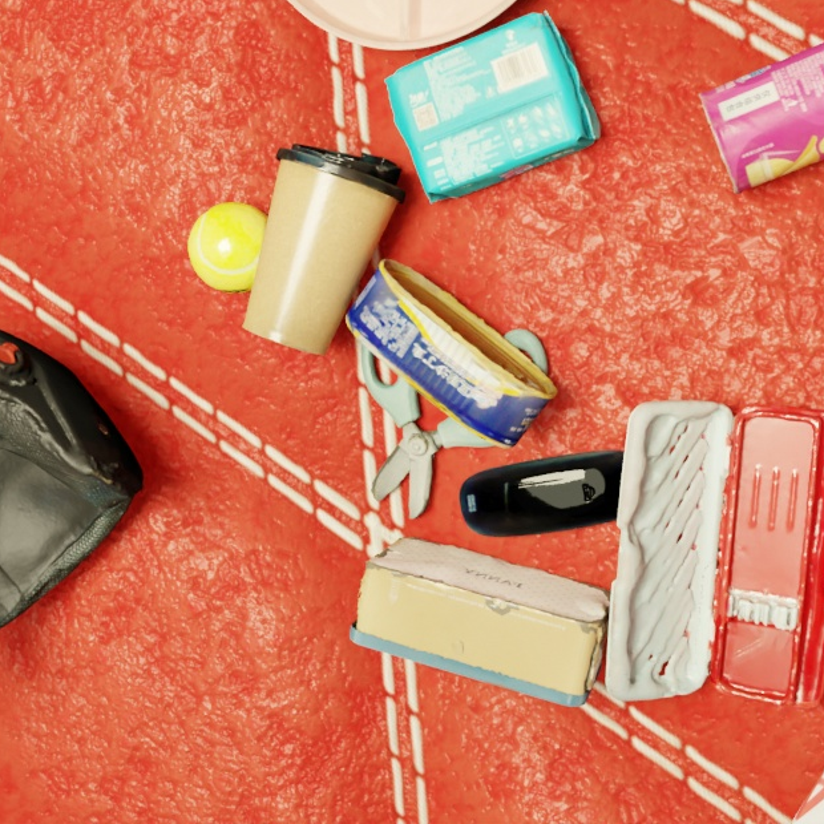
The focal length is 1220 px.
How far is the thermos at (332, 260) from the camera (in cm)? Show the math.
Edge pixels: (345, 155), (304, 351)
Real span across the view ≈ 13.8 cm
Span in the image = √((345 - 304)² + (351 - 155)²) = 200 px
Depth = focal length · real span / span in the image = 1220 · 13.8 / 200 = 84.2 cm
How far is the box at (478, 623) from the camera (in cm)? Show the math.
Edge pixels: (360, 582), (601, 653)
Real span across the view ≈ 17.2 cm
Span in the image = √((601 - 360)² + (653 - 582)²) = 251 px
Depth = focal length · real span / span in the image = 1220 · 17.2 / 251 = 83.6 cm
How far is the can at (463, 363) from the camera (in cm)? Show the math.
Edge pixels: (365, 285), (535, 418)
Real span across the view ≈ 14.4 cm
Span in the image = √((535 - 365)² + (418 - 285)²) = 216 px
Depth = focal length · real span / span in the image = 1220 · 14.4 / 216 = 81.3 cm
